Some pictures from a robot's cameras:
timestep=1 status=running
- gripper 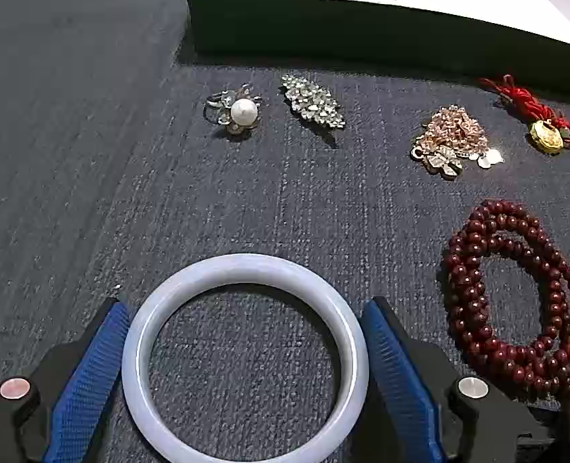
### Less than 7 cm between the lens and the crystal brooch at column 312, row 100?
No

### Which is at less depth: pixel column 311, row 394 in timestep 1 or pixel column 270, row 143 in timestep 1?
Closer: pixel column 311, row 394 in timestep 1

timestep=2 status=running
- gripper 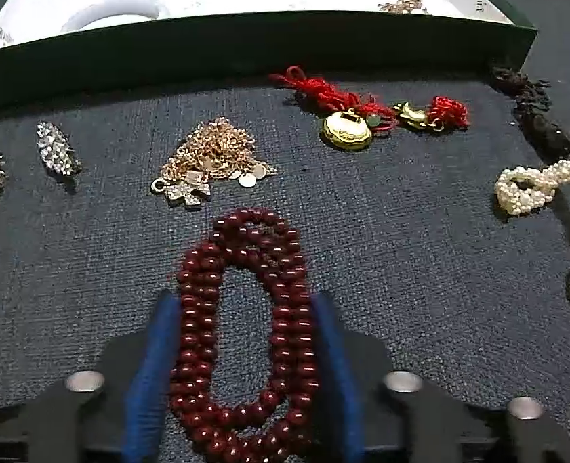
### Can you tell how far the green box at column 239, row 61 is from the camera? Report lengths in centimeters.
Estimated at 18.7 cm.

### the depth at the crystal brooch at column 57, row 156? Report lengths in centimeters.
It's 14.9 cm away.

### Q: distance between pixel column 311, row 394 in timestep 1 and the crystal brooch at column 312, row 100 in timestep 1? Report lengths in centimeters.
Looks like 11.8 cm.

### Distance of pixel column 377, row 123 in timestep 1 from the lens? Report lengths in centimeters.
Roughly 17.9 cm.

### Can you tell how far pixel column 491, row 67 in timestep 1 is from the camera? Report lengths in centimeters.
The depth is 20.1 cm.

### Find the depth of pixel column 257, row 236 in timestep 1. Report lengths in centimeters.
It's 14.2 cm away.

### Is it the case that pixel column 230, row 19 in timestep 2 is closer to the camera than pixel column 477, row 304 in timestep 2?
No

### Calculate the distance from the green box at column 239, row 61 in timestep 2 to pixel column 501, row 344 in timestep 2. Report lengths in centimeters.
About 16.6 cm apart.

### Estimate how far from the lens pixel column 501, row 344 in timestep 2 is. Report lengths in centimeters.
Estimated at 12.9 cm.

